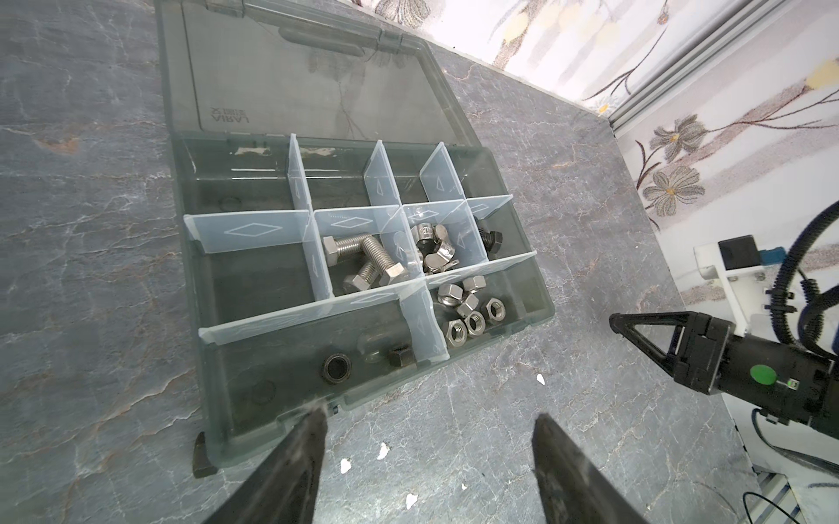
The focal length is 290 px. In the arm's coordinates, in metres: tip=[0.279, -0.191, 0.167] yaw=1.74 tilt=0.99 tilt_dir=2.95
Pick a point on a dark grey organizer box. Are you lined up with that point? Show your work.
Dark grey organizer box: at (272, 70)
Spot straight below the gripper: (340, 416)
Gap right in the picture: about -0.095 m
Gap up in the picture: about 0.296 m
Picture right, in the arm's axes = (cos(yaw), sin(yaw)) = (cos(1.74), sin(1.74)) = (-0.168, 0.986)
Picture up, in the arm's axes = (-sin(yaw), cos(yaw)) = (-0.986, -0.168)
Move = gap right * picture right + gap up * picture up = -0.095 * (-0.168, 0.986) + 0.296 * (-0.986, -0.168) = (-0.276, -0.143) m
Goal = tip + move = (0.279, -0.191) + (-0.276, -0.143) = (0.003, -0.334) m
Distance to move = sqrt((-0.276)^2 + (-0.143)^2) = 0.311 m
Lined up (within 0.02 m)? 0.311 >= 0.02, so no
